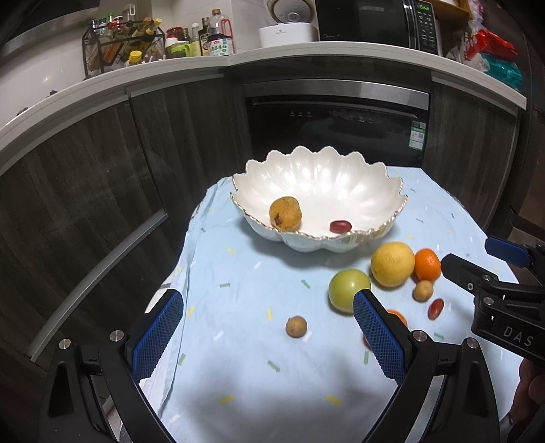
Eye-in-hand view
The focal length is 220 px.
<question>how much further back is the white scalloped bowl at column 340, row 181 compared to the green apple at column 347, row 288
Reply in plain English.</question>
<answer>215 millimetres.</answer>
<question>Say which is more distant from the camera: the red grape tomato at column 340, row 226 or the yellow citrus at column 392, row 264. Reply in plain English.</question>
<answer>I'd go with the red grape tomato.</answer>
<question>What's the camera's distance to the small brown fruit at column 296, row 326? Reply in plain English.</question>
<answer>About 191 millimetres.</answer>
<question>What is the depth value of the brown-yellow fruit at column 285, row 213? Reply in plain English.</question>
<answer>It's about 299 millimetres away.</answer>
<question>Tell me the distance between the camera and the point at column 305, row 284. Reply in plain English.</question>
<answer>Somewhere near 253 millimetres.</answer>
